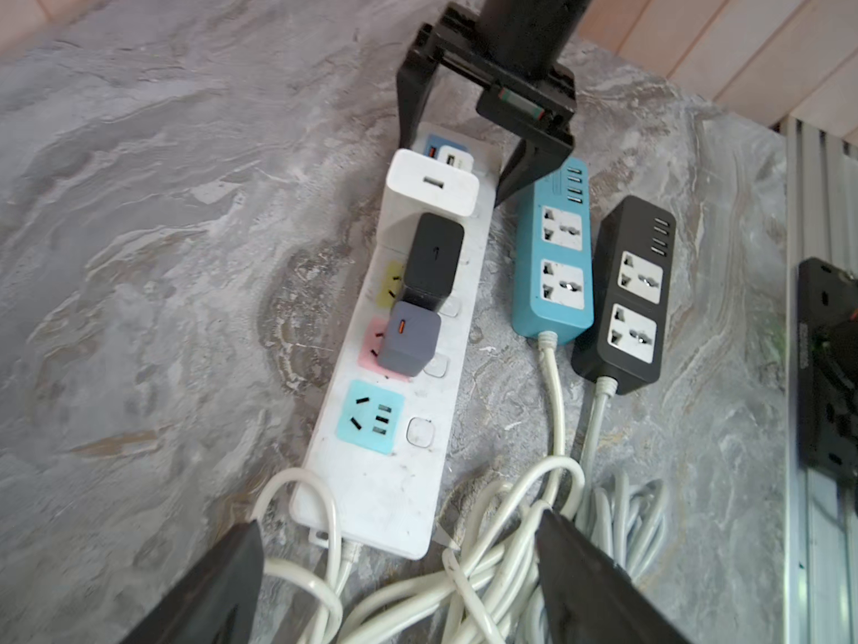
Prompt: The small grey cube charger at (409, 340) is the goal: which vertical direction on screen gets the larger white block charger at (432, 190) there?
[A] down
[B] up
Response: [A]

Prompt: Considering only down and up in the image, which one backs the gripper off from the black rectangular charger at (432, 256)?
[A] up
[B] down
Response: [B]

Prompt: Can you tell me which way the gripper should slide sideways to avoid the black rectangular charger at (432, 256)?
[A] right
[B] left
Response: [B]

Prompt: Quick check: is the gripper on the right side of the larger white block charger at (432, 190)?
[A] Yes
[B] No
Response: [B]

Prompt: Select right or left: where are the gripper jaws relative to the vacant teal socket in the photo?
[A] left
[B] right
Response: [B]

